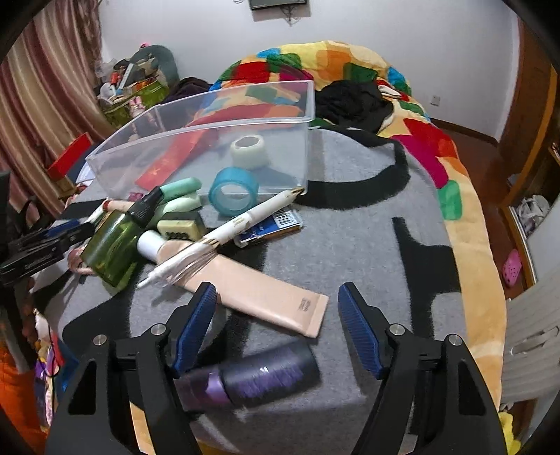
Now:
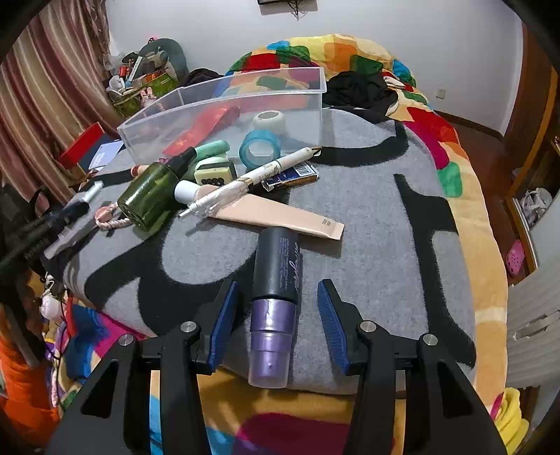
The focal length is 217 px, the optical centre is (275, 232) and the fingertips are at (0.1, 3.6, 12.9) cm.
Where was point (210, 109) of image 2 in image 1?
[186, 133]
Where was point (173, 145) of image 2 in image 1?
[145, 174]
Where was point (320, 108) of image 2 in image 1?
[307, 131]
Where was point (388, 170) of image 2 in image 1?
[386, 213]
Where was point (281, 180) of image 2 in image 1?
[257, 234]
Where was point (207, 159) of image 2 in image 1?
[175, 201]
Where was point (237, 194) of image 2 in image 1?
[202, 259]
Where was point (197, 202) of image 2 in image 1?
[156, 270]
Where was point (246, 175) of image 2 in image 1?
[212, 235]
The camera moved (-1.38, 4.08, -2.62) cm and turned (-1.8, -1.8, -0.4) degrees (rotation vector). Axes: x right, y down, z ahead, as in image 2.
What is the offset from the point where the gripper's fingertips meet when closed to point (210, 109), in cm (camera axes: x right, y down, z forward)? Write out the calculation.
In image 1: (186, 133)
Lens distortion: too large to triangulate
Depth by eye ≈ 18.4 cm
Right of the camera ≈ -6.4 cm
Down from the camera ≈ -12.2 cm
Offset = (right, down, depth) − fingertips = (-6.4, -12.2, 18.4) − (0.1, 3.6, 12.9) = (-6.5, -15.8, 5.5) cm
Between the fingers? no
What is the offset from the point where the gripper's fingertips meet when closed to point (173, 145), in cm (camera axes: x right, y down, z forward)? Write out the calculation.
In image 1: (145, 174)
Lens distortion: too large to triangulate
Depth by eye ≈ 22.6 cm
Right of the camera ≈ -12.4 cm
Down from the camera ≈ -10.6 cm
Offset = (right, down, depth) − fingertips = (-12.4, -10.6, 22.6) − (0.1, 3.6, 12.9) = (-12.5, -14.2, 9.7) cm
Between the fingers? no
